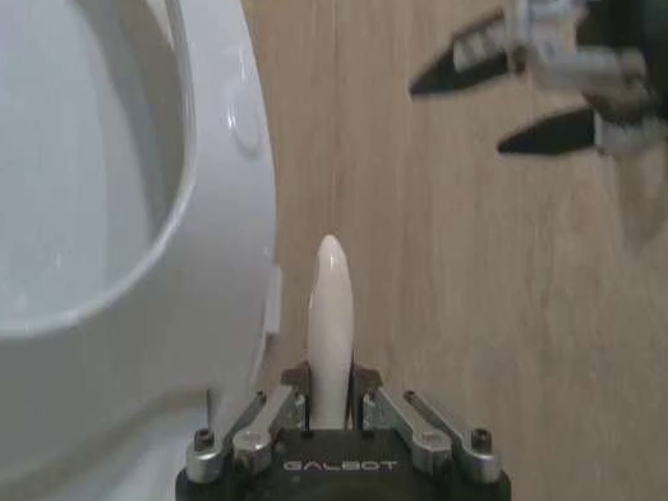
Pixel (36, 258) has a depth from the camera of 10.9 in.
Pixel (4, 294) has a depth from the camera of 10.2 in.
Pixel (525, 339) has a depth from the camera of 19.7 in.
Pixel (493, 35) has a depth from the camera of 7.6 in.
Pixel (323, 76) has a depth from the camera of 28.5 in.
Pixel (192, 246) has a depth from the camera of 10.7 in.
